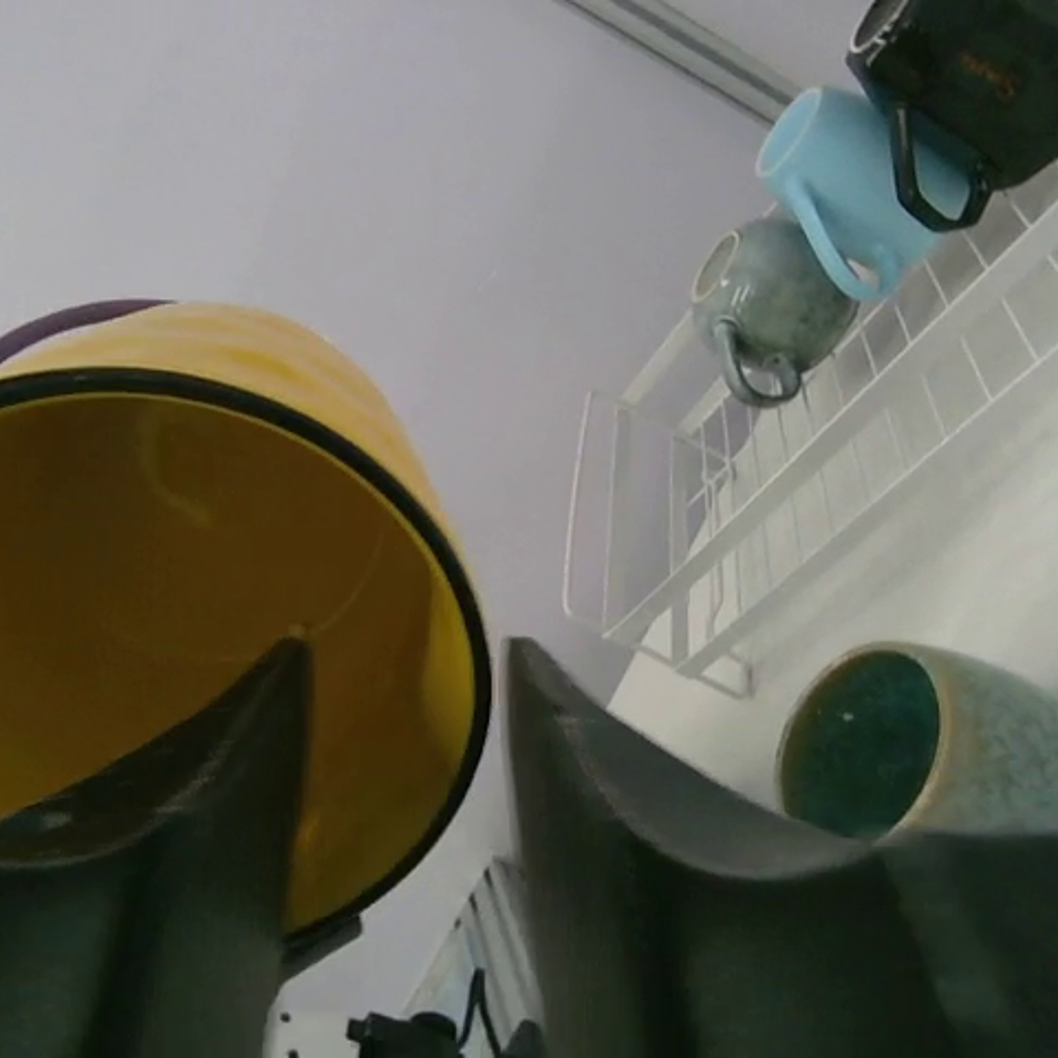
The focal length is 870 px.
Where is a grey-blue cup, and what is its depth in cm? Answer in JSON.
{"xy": [770, 309], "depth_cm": 55.2}
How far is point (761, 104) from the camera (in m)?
0.738
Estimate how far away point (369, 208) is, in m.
0.728
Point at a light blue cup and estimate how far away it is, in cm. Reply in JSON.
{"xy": [823, 159], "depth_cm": 49.7}
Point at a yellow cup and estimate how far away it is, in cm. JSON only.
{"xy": [60, 556], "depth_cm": 16.7}
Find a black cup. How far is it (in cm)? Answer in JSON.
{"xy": [999, 82], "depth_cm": 42.9}
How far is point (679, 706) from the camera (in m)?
0.642
